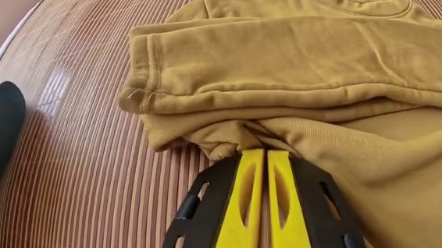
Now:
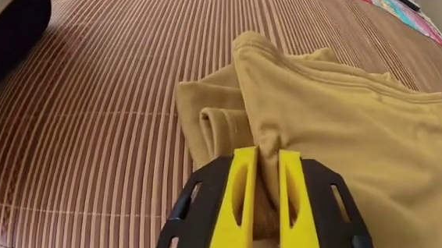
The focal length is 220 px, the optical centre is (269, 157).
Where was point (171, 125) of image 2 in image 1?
[120, 245]
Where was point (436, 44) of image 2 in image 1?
out of view
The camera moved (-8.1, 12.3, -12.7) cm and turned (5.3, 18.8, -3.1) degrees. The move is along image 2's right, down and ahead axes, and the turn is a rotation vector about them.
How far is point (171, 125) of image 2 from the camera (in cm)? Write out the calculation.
In image 1: (120, 245)
Lens distortion: too large to triangulate
Depth ≈ 23.5 cm
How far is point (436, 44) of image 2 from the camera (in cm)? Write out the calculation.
In image 1: out of view, so can't triangulate
Depth ≈ 101.9 cm
